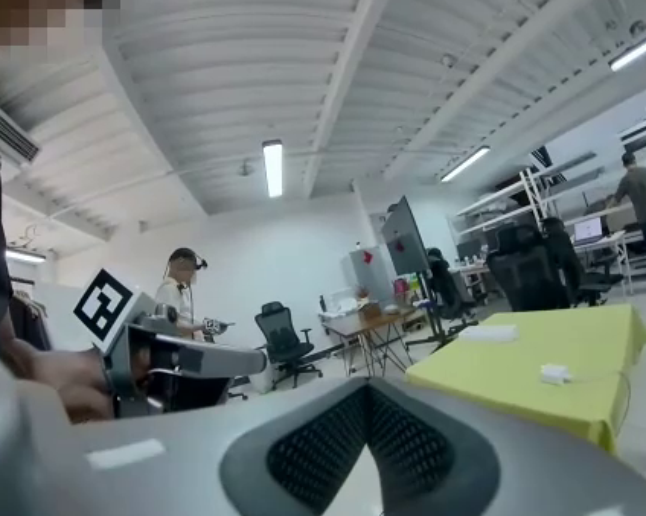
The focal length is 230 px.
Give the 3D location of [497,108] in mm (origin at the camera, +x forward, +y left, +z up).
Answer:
(2392, -2409, 2245)

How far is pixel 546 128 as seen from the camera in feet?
7.517

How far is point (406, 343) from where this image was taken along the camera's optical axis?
2693 millimetres

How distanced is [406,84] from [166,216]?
3798 millimetres

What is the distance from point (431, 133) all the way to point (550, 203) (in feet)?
7.595

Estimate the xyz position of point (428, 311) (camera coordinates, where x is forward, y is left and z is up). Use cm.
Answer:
(251.4, -125.9, -64.9)

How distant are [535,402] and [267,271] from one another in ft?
11.771

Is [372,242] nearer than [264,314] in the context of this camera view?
No

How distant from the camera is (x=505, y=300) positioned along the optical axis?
3.047m

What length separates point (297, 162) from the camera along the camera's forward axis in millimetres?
3212

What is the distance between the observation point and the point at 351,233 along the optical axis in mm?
3997

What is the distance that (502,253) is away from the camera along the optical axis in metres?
1.212

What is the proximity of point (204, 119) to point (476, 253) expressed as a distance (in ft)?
14.348

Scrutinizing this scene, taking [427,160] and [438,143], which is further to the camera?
[427,160]

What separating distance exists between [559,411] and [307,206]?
157.07 inches

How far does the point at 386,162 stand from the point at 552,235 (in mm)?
2978

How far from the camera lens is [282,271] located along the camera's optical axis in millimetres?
3677

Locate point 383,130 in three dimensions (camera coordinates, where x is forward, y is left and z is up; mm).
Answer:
(2800, -752, 1740)

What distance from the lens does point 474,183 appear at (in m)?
4.262

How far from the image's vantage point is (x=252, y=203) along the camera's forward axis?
12.566 feet

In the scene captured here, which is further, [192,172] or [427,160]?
[427,160]
